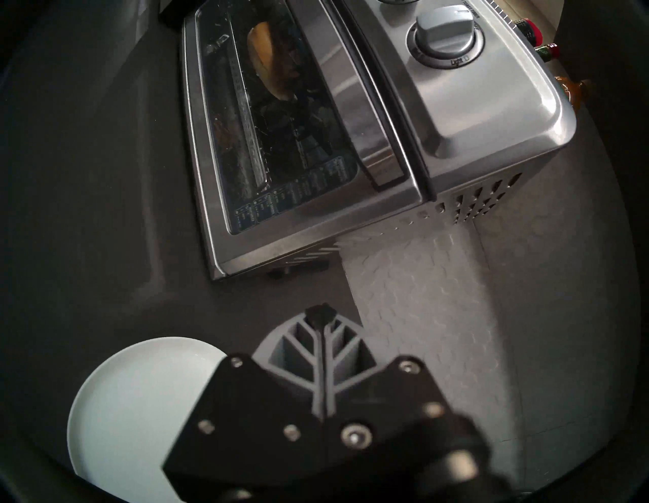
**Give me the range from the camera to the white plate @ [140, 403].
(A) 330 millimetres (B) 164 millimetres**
B

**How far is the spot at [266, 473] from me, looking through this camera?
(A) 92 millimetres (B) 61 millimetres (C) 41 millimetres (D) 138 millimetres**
C

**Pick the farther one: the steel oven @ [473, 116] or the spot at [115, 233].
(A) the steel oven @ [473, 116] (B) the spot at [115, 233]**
B

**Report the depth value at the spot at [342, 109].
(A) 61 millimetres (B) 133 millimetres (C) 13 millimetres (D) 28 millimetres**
B

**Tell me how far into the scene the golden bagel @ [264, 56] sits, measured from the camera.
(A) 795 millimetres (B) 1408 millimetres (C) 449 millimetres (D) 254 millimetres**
D

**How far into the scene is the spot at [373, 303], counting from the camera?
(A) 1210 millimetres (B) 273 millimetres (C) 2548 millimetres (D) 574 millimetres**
D

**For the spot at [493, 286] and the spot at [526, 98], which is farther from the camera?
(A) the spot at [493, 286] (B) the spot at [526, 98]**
A

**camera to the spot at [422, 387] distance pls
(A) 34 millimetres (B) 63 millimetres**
B

